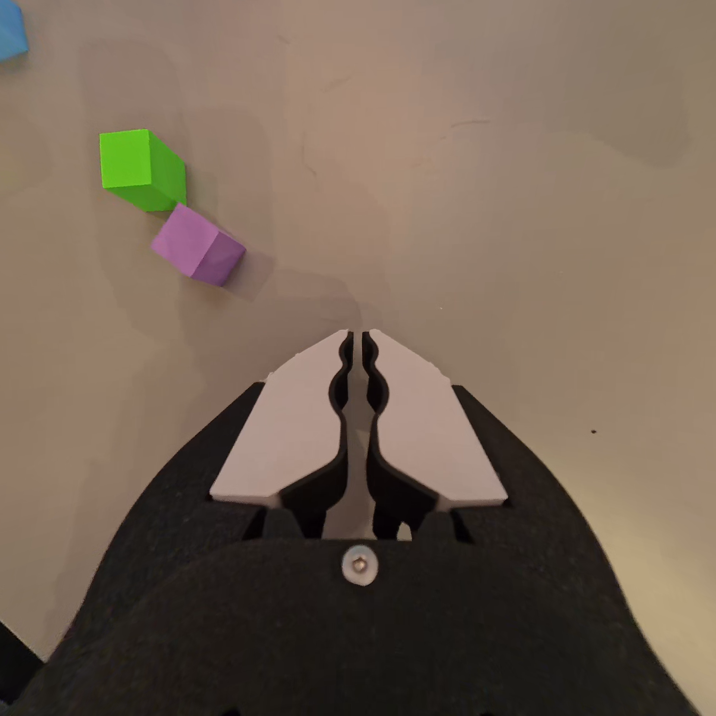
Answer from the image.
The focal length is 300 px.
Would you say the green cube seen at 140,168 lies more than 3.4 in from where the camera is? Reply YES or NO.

YES

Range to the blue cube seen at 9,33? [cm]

16.2

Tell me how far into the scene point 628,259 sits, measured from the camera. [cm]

14.0

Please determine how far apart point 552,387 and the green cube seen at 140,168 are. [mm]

221

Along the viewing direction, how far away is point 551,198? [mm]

143

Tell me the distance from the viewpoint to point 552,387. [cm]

14.6

